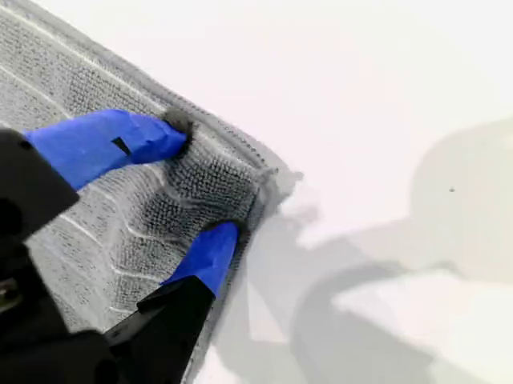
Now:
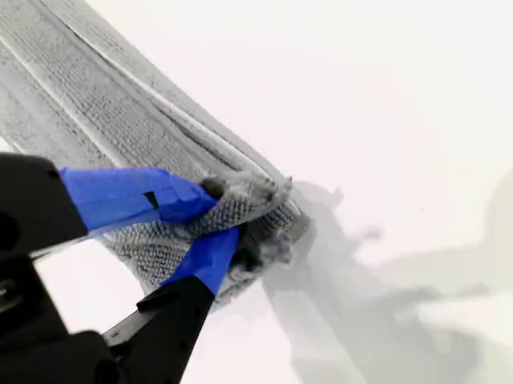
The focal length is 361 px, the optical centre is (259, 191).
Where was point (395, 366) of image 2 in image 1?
out of view
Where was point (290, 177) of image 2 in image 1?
hidden
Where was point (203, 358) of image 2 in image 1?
out of view
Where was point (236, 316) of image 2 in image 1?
out of view
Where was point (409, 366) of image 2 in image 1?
out of view
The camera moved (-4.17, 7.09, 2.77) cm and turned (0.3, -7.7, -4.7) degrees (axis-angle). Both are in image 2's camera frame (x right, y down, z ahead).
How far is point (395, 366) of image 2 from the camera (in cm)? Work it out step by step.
Same point in image 1: out of view, so can't triangulate
Depth ≈ 15.3 cm
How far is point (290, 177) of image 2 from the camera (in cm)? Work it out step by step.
Same point in image 1: hidden, so can't triangulate
Depth ≈ 15.6 cm
